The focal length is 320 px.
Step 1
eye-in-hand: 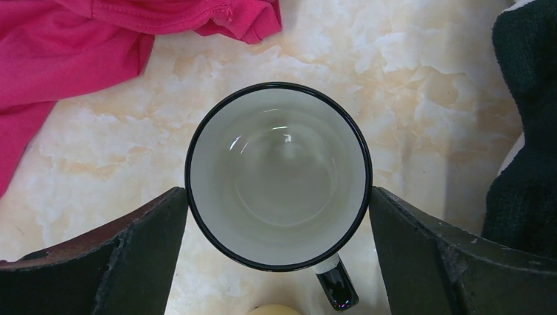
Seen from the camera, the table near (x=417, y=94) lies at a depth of 241 mm.
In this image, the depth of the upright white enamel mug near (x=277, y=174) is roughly 169 mm.
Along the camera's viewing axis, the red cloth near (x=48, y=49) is 245 mm out.
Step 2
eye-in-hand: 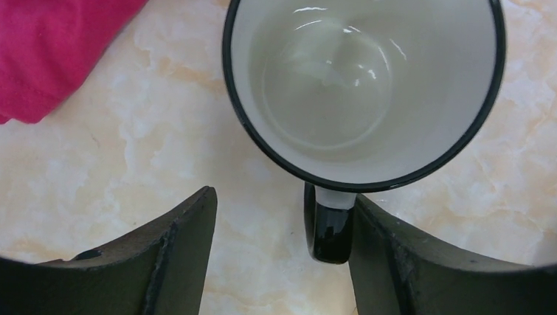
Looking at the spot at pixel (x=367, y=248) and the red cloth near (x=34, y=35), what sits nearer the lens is the spot at pixel (x=367, y=248).
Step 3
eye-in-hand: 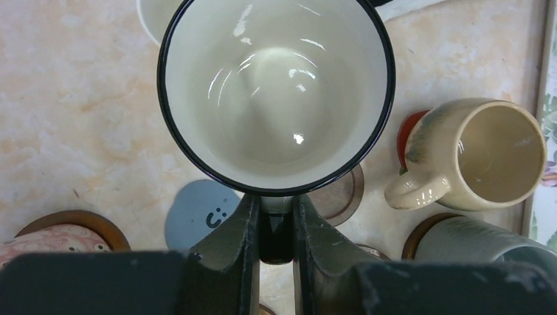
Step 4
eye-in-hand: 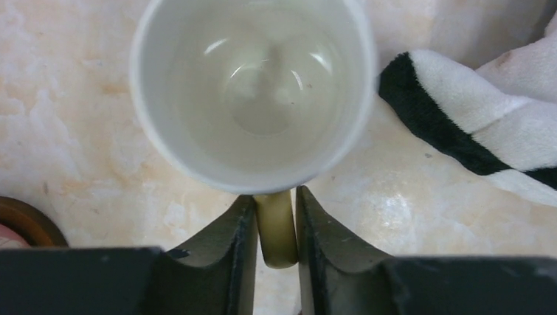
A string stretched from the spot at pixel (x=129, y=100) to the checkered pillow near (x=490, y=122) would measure 204 mm.
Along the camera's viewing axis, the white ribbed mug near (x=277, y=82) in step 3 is 150 mm out.
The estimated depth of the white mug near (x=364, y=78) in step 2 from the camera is 162 mm.
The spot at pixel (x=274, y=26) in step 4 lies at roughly 140 mm from the camera.
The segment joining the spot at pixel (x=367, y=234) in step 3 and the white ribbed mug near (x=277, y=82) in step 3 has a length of 237 mm.
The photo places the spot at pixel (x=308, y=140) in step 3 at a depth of 148 mm.
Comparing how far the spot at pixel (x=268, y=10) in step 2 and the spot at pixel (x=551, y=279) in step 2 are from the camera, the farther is the spot at pixel (x=268, y=10) in step 2.
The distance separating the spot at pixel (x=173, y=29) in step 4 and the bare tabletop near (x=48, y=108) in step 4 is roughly 147 mm.
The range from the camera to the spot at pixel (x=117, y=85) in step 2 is 195 mm.
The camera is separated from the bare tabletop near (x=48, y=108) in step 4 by 208 mm.
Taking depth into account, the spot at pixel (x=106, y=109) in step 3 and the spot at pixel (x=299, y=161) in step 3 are 242 mm apart.
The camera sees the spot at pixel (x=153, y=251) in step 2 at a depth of 77 mm.
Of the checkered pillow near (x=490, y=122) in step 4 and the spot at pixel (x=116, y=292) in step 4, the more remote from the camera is the checkered pillow near (x=490, y=122) in step 4.
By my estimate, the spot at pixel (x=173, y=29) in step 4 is 116 mm from the camera.
